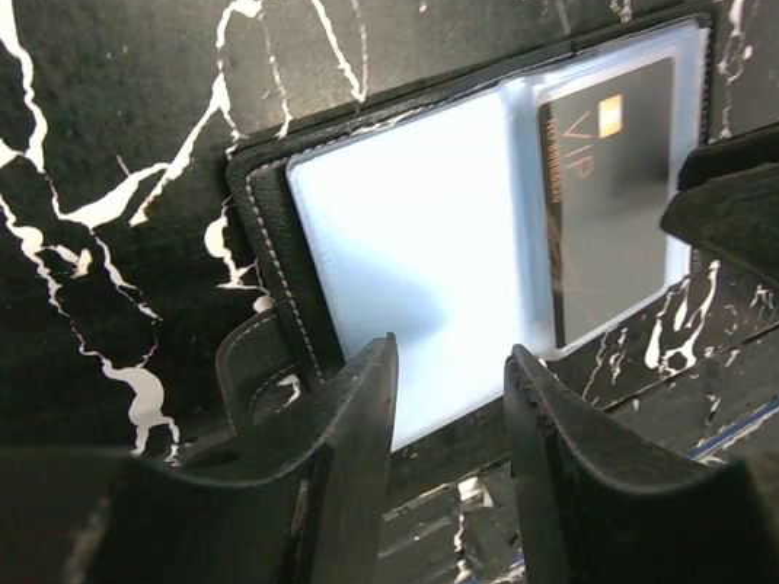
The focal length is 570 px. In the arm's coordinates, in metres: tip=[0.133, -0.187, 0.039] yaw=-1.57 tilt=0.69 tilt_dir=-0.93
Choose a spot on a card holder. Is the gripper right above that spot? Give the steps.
Card holder: at (471, 219)
Going straight down, the gripper lands at: (414, 319)
Gap right in the image ≈ 0.019 m
Gap up in the image ≈ 0.027 m
Image right, in the arm's axes = (cos(yaw), sin(yaw)) = (cos(-1.57), sin(-1.57)) = (0.001, -1.000)
Image up, in the arm's axes = (-sin(yaw), cos(yaw)) = (1.000, 0.001)
Move = gap right × image right + gap up × image up = 0.019 × (0.001, -1.000) + 0.027 × (1.000, 0.001) = (0.027, -0.019) m
Goal = tip + move = (0.133, -0.187) + (0.027, -0.019) = (0.160, -0.206) m
Length of the move = √(0.027² + (-0.019)²) = 0.033 m
Lined up (within 0.02 m)? 0.033 ≥ 0.02, so no
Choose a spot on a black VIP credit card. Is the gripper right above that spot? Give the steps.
Black VIP credit card: at (603, 131)
Going straight down, the gripper lands at: (414, 319)
Gap right in the image ≈ 0.061 m
Gap up in the image ≈ 0.047 m
Image right, in the arm's axes = (cos(yaw), sin(yaw)) = (cos(-1.57), sin(-1.57)) = (0.001, -1.000)
Image up, in the arm's axes = (-sin(yaw), cos(yaw)) = (1.000, 0.001)
Move = gap right × image right + gap up × image up = 0.061 × (0.001, -1.000) + 0.047 × (1.000, 0.001) = (0.047, -0.061) m
Goal = tip + move = (0.133, -0.187) + (0.047, -0.061) = (0.180, -0.248) m
Length of the move = √(0.047² + (-0.061)²) = 0.077 m
Lined up (within 0.02 m)? 0.077 ≥ 0.02, so no
